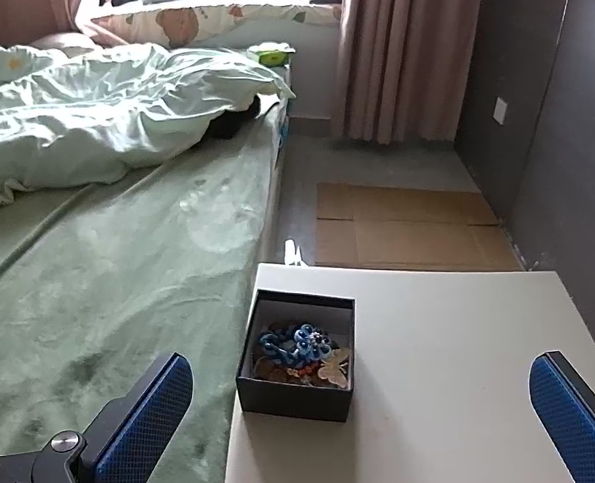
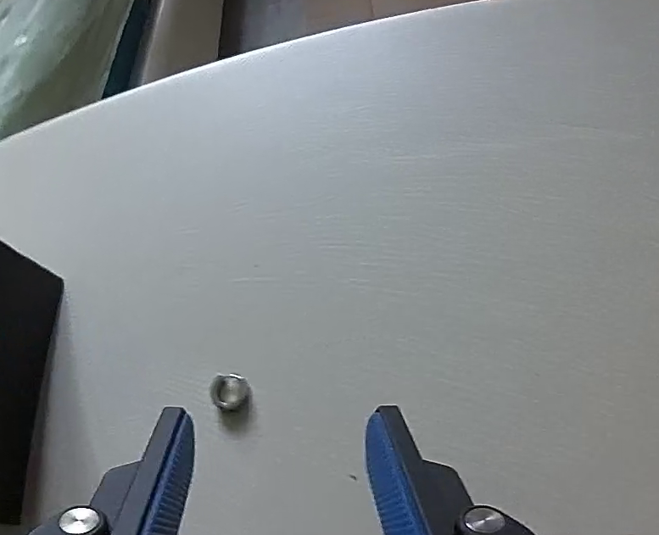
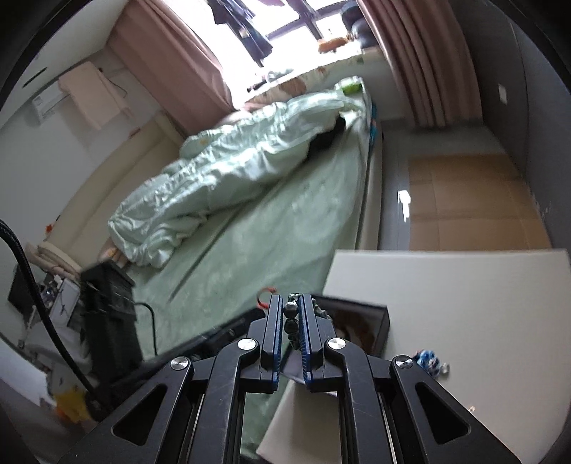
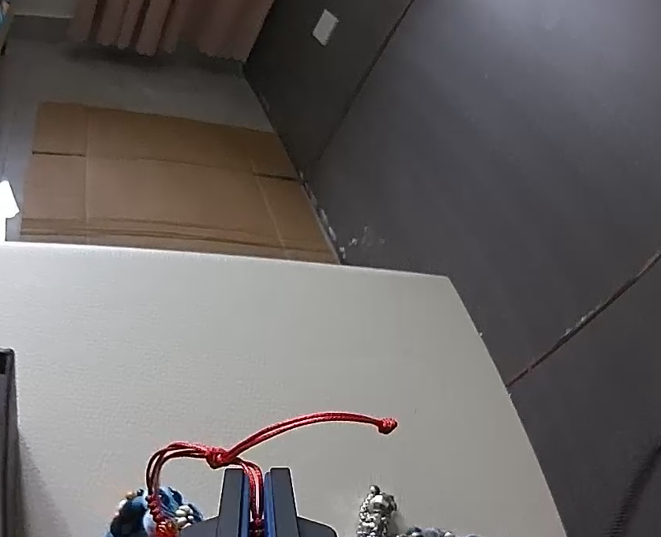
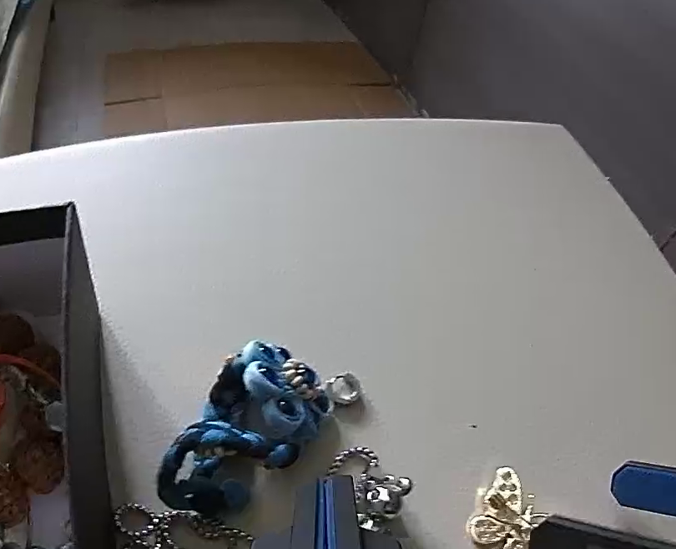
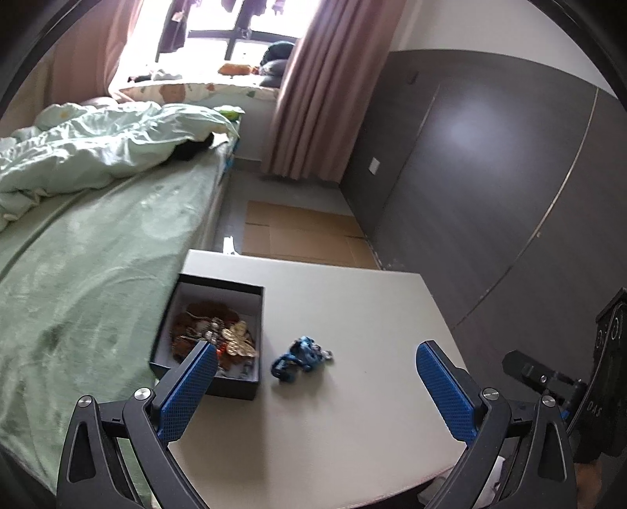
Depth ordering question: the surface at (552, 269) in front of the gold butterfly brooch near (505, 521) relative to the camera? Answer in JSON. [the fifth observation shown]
{"estimate": false}
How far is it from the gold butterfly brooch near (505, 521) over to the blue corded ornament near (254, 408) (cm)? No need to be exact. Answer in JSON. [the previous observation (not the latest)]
{"estimate_cm": 10}
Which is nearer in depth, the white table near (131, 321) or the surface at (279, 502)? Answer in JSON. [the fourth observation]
{"estimate": "surface at (279, 502)"}
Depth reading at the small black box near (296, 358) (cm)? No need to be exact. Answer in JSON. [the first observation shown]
{"estimate_cm": 39}
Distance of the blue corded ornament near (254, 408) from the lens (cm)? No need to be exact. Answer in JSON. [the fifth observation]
{"estimate_cm": 17}
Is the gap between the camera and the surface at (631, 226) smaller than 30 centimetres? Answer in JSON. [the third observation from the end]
{"estimate": false}
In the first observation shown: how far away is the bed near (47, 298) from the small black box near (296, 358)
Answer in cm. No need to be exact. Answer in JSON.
{"estimate_cm": 36}
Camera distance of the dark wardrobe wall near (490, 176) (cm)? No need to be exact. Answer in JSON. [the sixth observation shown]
{"estimate_cm": 60}
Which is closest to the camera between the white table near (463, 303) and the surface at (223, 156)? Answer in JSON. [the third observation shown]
{"estimate": "white table near (463, 303)"}
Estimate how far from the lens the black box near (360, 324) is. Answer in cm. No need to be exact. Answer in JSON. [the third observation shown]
{"estimate_cm": 26}
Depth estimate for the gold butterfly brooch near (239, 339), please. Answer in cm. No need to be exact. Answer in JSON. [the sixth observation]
{"estimate_cm": 24}
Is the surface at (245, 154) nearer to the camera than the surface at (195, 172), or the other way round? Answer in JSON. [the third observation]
{"estimate": "surface at (245, 154)"}
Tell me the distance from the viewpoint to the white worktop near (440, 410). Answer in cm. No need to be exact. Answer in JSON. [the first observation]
{"estimate_cm": 37}
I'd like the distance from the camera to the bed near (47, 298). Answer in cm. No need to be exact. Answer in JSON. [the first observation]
{"estimate_cm": 48}
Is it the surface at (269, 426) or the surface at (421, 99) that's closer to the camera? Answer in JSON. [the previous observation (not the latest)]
{"estimate": "surface at (269, 426)"}
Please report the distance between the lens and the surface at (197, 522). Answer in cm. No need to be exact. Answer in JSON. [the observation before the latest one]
{"estimate_cm": 15}
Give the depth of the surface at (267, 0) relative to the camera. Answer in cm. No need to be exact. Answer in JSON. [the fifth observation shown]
{"estimate_cm": 145}
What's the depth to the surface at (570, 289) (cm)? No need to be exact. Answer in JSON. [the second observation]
{"estimate_cm": 15}
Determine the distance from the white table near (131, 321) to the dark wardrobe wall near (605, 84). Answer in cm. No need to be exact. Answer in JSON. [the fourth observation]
{"estimate_cm": 72}
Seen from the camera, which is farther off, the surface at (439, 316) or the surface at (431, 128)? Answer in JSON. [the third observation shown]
{"estimate": "surface at (431, 128)"}
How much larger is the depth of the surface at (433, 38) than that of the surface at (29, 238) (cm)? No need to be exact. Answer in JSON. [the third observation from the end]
{"estimate_cm": 14}
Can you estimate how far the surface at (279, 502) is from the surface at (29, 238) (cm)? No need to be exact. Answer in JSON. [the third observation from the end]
{"estimate_cm": 86}
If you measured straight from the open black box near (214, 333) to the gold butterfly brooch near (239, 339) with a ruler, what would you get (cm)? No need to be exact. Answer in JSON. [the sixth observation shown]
{"estimate_cm": 3}
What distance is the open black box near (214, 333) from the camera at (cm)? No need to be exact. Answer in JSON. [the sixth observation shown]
{"estimate_cm": 24}
